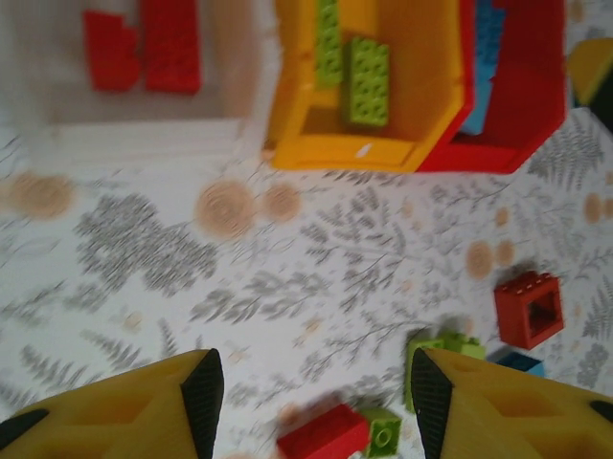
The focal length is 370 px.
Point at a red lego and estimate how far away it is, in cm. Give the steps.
Pixel: (529, 324)
Opposite edges: (524, 273), (534, 346)
Span in the image = sqrt((534 - 524)**2 + (346 - 273)**2) = 74 px
Actual span ~ 7.5 cm
Depth = focal length * actual span / span in the image = 370 * 7.5 / 74 = 37.5 cm
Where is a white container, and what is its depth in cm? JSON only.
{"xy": [243, 57], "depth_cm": 20.8}
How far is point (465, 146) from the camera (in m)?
0.298
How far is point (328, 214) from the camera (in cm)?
29.5
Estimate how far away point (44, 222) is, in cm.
21.1
